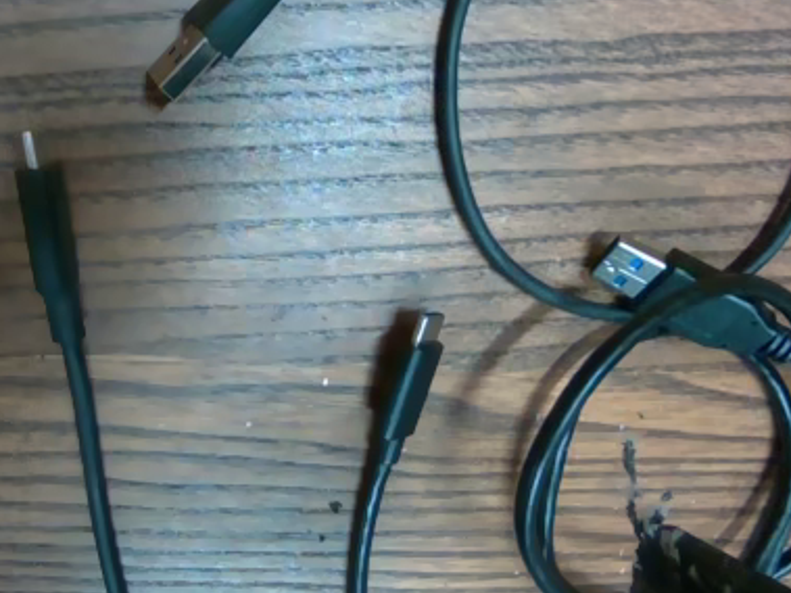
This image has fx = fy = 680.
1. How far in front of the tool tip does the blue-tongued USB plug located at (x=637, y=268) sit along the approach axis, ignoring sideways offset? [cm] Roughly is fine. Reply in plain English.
Looking down the gripper's axis, the fingertips are behind the blue-tongued USB plug located at (x=637, y=268) by 7 centimetres.
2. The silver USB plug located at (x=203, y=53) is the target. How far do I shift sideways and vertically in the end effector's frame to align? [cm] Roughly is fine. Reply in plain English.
In the tool frame, pointing the fingers straight at the silver USB plug located at (x=203, y=53) calls for a shift of 2 centimetres to the left and 6 centimetres up.
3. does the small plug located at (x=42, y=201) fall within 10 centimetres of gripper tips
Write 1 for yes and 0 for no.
1
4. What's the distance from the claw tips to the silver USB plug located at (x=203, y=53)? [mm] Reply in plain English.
The silver USB plug located at (x=203, y=53) lies roughly 91 millimetres from the fingertips.
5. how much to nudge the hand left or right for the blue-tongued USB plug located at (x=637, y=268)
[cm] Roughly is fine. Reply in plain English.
The arm's lateral step to align the jaws with the blue-tongued USB plug located at (x=637, y=268) is 7 centimetres to the right.
